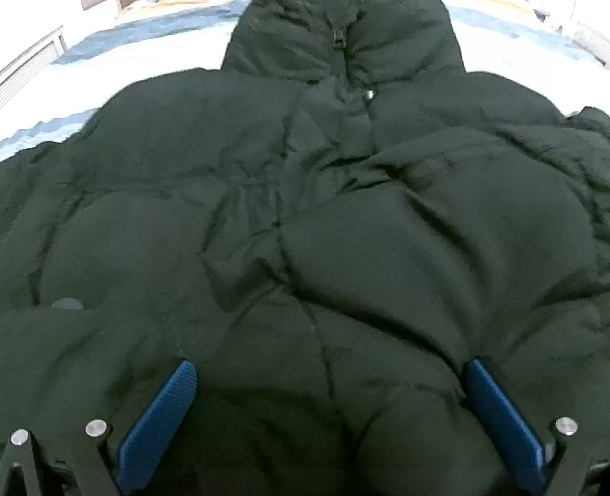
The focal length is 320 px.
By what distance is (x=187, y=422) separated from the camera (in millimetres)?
88

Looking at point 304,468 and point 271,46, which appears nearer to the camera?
point 304,468

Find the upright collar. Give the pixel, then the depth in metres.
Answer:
(301, 31), 0.255 metres

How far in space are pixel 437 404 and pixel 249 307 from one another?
0.074m

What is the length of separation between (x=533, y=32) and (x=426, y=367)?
0.941m

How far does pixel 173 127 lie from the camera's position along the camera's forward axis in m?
0.194

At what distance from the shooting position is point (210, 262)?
13.0 cm

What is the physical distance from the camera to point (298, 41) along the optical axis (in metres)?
0.254

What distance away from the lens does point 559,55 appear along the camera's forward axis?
43.1cm

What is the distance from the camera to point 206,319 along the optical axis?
113 mm

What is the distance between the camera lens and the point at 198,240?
0.463 ft

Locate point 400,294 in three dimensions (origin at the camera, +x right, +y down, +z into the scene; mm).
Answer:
(32, 16, 103)

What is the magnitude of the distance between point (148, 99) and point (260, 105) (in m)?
0.092

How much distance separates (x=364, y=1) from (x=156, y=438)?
0.360m

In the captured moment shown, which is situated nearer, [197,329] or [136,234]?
[197,329]

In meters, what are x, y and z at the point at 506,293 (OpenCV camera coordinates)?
(0.076, 0.016, 0.103)

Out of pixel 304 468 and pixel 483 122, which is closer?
pixel 304 468

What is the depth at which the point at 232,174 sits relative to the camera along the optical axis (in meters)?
0.177
